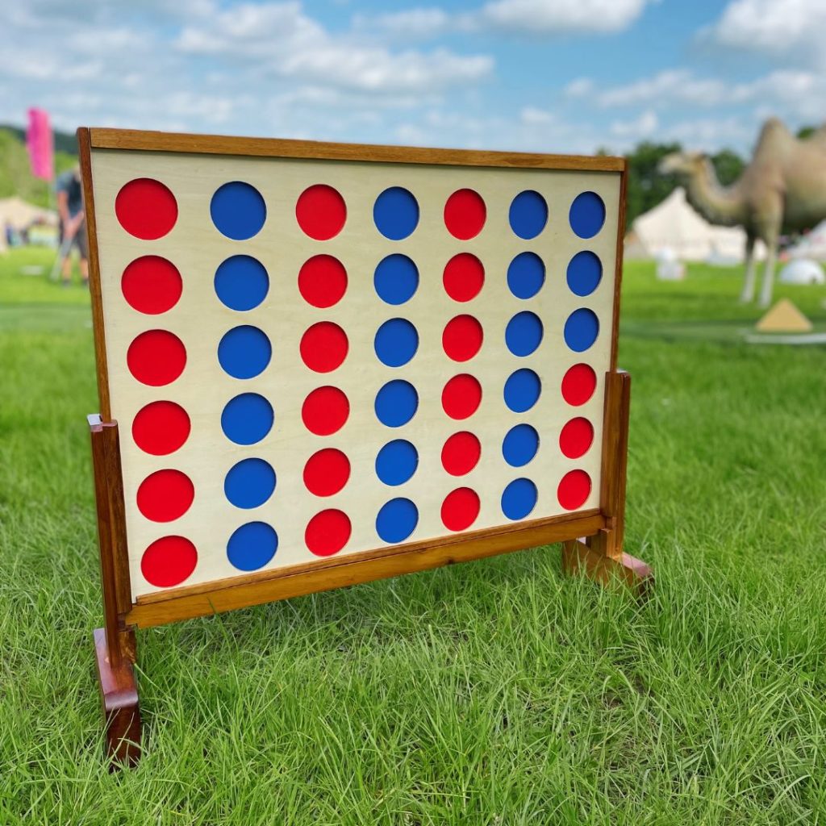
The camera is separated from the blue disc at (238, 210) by 2.23 meters.
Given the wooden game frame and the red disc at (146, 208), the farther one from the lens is the wooden game frame.
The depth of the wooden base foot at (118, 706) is 2.21 meters.
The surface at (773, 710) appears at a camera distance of 2.35 meters.
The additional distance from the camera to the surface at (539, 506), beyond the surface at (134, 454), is 0.52 meters.
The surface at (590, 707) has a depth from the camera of 2.37 meters.
